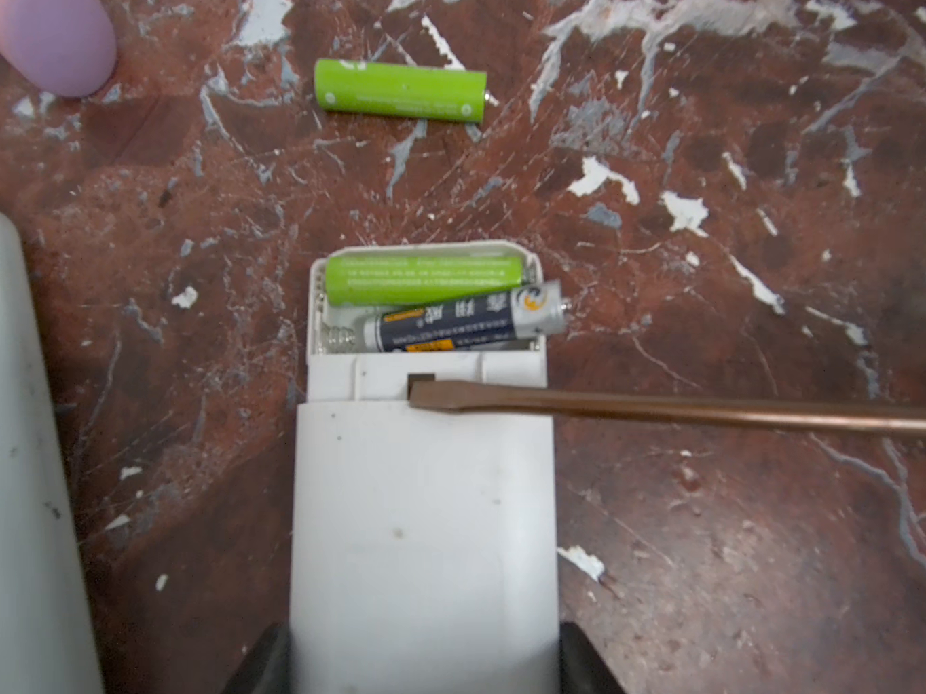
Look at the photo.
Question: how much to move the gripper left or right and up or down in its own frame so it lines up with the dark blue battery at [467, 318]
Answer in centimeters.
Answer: To center the dark blue battery at [467, 318] on the tool axis, the gripper moves 0.9 centimeters right and 5.8 centimeters up.

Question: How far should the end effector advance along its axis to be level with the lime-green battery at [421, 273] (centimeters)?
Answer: Roughly 3.8 centimeters ahead of the tips.

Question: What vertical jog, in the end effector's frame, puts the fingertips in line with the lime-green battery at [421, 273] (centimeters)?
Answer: The up/down offset of the lime-green battery at [421, 273] from the tool axis, in gripper coordinates, is 6.5 centimeters up.

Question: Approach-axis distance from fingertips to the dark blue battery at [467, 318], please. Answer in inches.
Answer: I'd say 1.2 inches.

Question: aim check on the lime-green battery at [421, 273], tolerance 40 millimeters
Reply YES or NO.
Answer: NO

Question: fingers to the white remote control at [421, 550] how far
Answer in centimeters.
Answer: About 2.4 centimeters from the white remote control at [421, 550].

